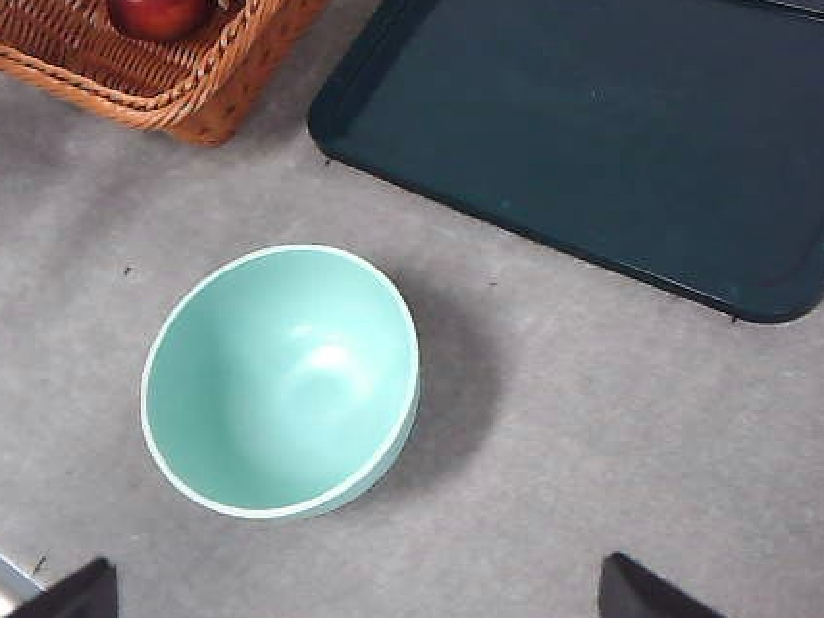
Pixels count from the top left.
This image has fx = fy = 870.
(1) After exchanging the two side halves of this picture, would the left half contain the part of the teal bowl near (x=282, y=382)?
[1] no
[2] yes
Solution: [1] no
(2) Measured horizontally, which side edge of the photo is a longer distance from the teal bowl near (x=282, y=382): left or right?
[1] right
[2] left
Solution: [1] right
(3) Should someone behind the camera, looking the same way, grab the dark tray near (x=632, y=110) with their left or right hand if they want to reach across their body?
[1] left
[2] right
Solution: [1] left
